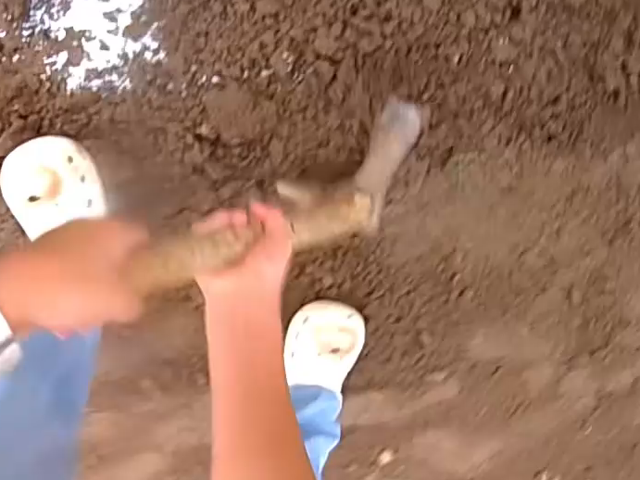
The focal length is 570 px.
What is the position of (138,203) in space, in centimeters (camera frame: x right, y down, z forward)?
(-22.7, -4.9, 69.9)

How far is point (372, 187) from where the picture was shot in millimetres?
707

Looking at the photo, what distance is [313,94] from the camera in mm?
676

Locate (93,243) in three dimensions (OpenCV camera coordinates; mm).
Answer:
(-104, 0, 251)

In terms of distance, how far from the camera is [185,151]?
65.3 centimetres

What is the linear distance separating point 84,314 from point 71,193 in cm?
39.9

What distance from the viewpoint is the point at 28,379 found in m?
0.398

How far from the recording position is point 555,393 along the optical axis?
1.105 m

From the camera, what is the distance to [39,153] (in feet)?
1.867

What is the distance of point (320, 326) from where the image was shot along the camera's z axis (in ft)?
2.629

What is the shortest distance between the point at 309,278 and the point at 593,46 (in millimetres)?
554

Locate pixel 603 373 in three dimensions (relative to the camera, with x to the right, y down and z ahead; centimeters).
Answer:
(63.5, 24.0, 111.3)

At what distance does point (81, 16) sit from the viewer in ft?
1.989

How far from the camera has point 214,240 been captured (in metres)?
0.393
